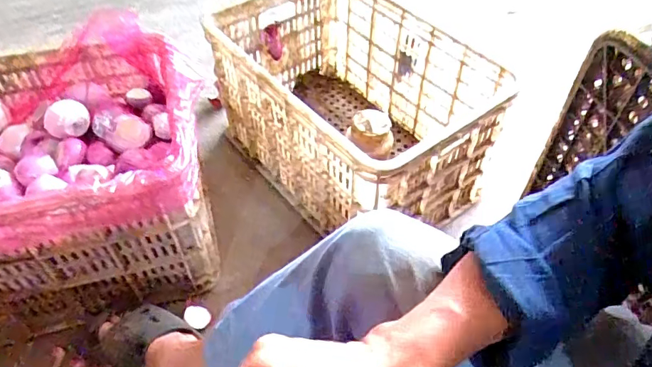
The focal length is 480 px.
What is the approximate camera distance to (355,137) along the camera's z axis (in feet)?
2.77

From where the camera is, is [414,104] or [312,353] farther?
[414,104]

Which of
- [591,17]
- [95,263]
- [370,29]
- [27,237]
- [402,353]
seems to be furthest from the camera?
[370,29]

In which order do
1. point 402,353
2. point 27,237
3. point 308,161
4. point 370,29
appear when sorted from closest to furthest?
point 402,353 → point 27,237 → point 308,161 → point 370,29

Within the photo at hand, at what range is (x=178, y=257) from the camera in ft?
2.56

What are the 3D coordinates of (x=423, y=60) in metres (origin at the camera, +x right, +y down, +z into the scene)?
(0.204, -0.258, 0.992)

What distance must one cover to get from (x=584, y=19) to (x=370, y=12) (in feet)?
1.99

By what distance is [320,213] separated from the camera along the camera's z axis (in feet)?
2.99

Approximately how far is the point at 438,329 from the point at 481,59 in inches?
26.98

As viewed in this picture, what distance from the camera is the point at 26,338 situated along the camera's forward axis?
80.7 centimetres

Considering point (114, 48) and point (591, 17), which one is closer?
point (591, 17)

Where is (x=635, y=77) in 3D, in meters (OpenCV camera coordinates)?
(0.328, -0.112, 0.491)

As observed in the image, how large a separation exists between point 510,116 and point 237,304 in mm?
561

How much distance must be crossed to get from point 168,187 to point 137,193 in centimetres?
4.7

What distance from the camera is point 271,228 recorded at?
3.256ft

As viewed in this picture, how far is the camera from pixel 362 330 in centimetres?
41.9

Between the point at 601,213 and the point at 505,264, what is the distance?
7.4 centimetres

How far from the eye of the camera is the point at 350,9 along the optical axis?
3.571 ft

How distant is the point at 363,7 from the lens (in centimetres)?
104.8

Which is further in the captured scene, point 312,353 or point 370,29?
point 370,29

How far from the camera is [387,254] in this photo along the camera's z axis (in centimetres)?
41.0

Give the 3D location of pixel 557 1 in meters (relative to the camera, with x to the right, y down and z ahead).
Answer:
(0.223, -0.175, 0.449)

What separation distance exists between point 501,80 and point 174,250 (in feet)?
2.04
